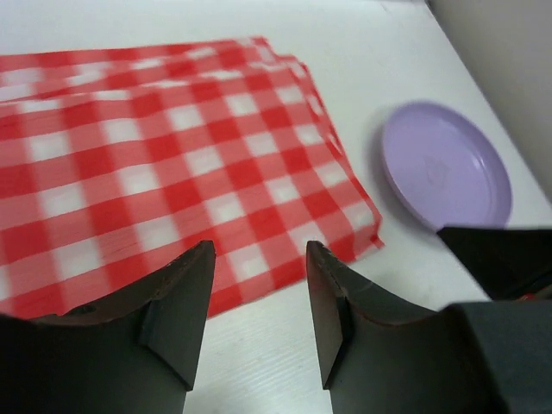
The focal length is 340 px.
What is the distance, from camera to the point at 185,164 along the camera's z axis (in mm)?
338

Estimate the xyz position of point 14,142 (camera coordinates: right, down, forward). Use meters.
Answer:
(-0.228, -0.060, 0.288)

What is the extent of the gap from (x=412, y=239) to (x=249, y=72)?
0.947ft

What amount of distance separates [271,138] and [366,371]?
346 millimetres

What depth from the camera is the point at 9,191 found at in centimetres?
27.0

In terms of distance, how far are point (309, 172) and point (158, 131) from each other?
0.17 meters

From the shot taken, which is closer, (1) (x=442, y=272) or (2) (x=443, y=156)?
(1) (x=442, y=272)

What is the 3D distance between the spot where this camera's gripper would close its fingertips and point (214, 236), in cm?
17.6

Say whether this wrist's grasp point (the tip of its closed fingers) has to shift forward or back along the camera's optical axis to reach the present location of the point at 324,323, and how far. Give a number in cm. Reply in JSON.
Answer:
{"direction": "back", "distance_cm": 4.1}

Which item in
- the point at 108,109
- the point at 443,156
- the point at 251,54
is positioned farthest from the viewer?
the point at 443,156

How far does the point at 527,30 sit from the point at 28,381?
28.61 inches

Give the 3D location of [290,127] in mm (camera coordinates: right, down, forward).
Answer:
(14, -101, 405)

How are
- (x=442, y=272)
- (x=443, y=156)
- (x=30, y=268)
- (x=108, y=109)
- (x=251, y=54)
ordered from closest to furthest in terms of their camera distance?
1. (x=30, y=268)
2. (x=108, y=109)
3. (x=442, y=272)
4. (x=251, y=54)
5. (x=443, y=156)

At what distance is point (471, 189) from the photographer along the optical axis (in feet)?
1.54

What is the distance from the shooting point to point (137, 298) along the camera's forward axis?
0.275ft

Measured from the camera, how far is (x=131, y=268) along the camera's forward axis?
0.28 meters

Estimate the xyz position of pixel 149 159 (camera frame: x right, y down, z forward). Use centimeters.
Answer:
(-12.4, -5.0, 32.6)

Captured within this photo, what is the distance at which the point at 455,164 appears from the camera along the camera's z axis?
1.574 ft

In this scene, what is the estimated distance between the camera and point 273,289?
31.9 cm

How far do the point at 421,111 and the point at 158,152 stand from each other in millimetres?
365

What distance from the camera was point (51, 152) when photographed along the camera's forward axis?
29.6 centimetres

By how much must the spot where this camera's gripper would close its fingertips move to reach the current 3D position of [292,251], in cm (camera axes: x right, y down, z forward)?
(2.0, 2.3, 18.7)

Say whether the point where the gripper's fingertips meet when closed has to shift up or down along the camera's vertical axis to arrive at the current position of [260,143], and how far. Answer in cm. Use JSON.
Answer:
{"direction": "up", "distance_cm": 9.3}

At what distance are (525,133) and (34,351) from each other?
69.9 centimetres

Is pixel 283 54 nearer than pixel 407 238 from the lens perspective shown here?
No

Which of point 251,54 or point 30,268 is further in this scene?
point 251,54

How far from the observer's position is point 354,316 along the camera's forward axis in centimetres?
7.4
